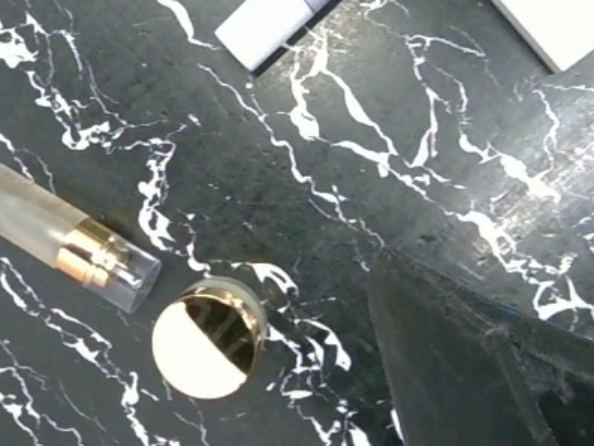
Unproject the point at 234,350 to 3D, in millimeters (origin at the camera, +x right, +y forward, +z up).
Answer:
(-33, 336, -65)

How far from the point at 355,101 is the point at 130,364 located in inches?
8.06

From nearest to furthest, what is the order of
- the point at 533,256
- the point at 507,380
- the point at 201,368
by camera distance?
the point at 507,380 < the point at 201,368 < the point at 533,256

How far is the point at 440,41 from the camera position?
0.35 metres

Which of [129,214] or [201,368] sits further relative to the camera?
[129,214]

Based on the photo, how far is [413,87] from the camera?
0.36m

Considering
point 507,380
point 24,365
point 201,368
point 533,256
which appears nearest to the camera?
point 507,380

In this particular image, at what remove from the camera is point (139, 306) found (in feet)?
1.26

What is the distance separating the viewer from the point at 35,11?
368mm

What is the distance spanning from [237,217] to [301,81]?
8.5 cm

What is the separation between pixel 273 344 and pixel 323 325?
0.03m

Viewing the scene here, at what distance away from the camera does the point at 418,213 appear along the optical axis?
36.7 cm

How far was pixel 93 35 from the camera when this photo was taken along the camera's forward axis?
0.37m

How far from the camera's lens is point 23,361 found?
396 mm

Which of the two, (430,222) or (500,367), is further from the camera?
(430,222)

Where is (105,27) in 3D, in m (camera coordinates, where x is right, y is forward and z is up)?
(-0.113, 0.367, 0.116)

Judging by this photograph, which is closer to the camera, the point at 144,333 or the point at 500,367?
the point at 500,367

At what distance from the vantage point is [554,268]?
36.5cm

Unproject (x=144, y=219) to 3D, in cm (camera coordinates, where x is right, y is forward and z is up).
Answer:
(-9.1, 37.9, 0.2)

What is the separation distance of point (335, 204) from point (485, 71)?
105mm

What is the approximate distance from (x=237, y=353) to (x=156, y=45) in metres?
0.18

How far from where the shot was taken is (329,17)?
1.172 feet
